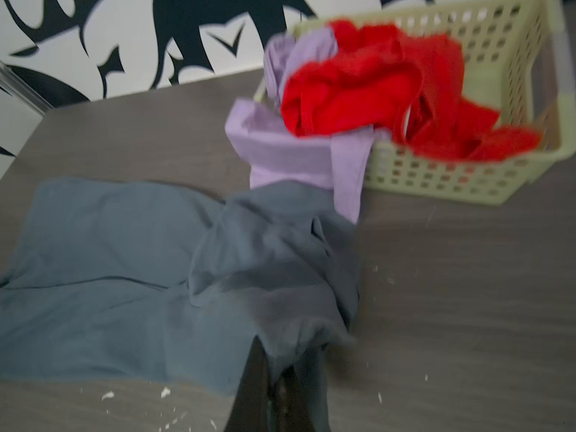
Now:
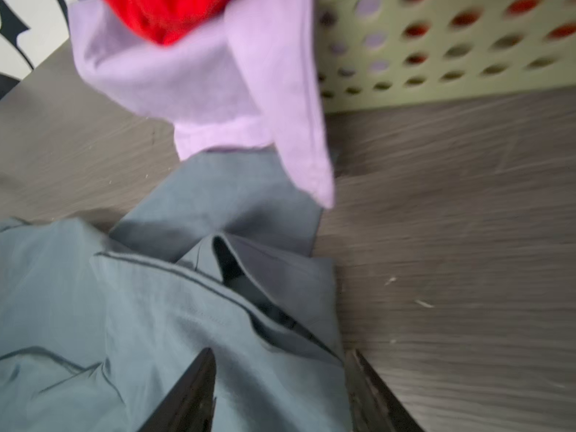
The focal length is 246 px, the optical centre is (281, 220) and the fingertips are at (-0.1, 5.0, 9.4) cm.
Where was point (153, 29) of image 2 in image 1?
[299, 131]
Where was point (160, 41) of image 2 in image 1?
[298, 135]
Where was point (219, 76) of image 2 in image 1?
[311, 155]
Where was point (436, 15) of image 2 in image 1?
[406, 160]
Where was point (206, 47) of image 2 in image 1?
[316, 144]
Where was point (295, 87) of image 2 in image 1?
[355, 170]
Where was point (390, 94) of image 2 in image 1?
[382, 184]
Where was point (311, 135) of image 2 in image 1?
[356, 189]
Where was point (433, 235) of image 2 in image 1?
[397, 249]
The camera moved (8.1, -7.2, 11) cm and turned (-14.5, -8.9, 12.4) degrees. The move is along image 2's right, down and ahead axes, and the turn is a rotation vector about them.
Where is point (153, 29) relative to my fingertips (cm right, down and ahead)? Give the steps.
Match in image 1: (299, 131)
Lens distortion: small
Corrected for the turn = (299, 131) rotated by (14.5, 8.9, -12.4) degrees = (313, 43)
Disparity in x = 313 - 153 = 160 px
Pixels from centre = 313 - 281 = 32 px
Depth = (focal length * move right - pixels from centre * move ahead) / disparity = (246 * 8.1 - 32 * 11) / 160 = (1992.6 - 352) / 160 = 1640.6 / 160 = 10.3 cm
Right of the camera ~ -5.4 cm
Down from the camera ~ -7.6 cm
From the fingertips = (right, down, depth) - fingertips = (-5.4, -7.6, 10.3) - (-0.1, 5.0, 9.4) = (-5.3, -12.6, 0.9) cm
Would closing now pinch that exact spot? no
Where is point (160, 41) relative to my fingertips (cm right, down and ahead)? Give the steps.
Match in image 1: (298, 135)
Lens distortion: small
Corrected for the turn = (298, 135) rotated by (14.5, 8.9, -12.4) degrees = (313, 48)
Disparity in x = 313 - 160 = 153 px
Pixels from centre = 313 - 281 = 32 px
Depth = (focal length * move right - pixels from centre * move ahead) / disparity = (246 * 8.1 - 32 * 11) / 153 = (1992.6 - 352) / 153 = 1640.6 / 153 = 10.7 cm
Right of the camera ~ -5.2 cm
Down from the camera ~ -7.3 cm
From the fingertips = (right, down, depth) - fingertips = (-5.2, -7.3, 10.7) - (-0.1, 5.0, 9.4) = (-5.1, -12.3, 1.3) cm
Would closing now pinch that exact spot? no
